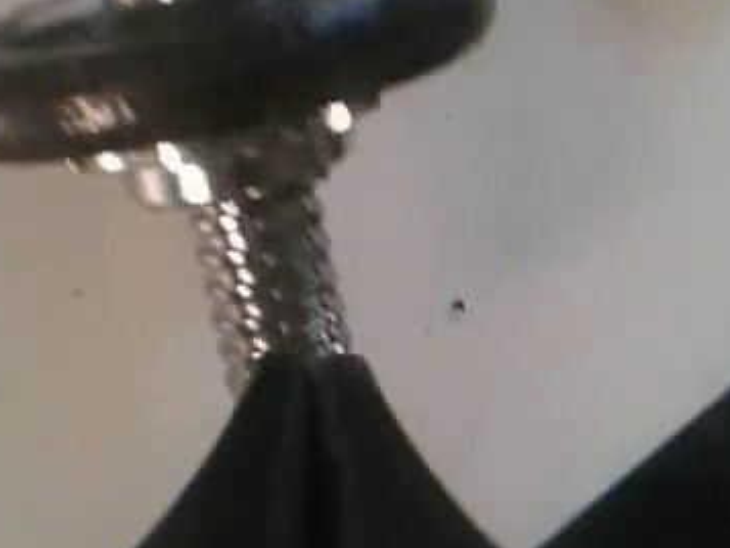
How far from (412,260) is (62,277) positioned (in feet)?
0.273

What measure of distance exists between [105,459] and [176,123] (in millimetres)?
116

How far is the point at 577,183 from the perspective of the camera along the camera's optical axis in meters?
0.263

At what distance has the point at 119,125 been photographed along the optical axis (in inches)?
4.77

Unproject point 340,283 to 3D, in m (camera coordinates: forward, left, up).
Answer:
(0.235, 0.006, -0.002)

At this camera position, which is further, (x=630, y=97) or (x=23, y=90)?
(x=630, y=97)

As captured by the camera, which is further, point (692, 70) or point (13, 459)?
point (692, 70)

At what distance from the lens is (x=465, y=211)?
0.816ft

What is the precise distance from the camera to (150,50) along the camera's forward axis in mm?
120

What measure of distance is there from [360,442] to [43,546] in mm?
142

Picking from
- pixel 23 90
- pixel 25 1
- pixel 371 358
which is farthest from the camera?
pixel 371 358

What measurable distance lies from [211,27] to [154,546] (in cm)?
6.6

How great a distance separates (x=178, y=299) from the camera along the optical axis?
0.717ft

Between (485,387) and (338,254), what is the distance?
2.17 inches

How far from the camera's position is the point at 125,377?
0.216 m

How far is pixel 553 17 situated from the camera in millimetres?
252

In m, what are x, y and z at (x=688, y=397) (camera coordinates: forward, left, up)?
(0.292, -0.089, -0.033)

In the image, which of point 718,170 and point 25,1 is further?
point 718,170

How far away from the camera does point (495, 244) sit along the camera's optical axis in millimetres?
254

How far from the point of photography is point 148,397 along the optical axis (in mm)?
219

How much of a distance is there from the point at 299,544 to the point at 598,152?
0.636 ft

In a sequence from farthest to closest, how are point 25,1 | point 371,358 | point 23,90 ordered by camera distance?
point 371,358 > point 25,1 > point 23,90

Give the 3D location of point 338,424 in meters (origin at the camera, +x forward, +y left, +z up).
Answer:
(0.099, 0.003, -0.014)
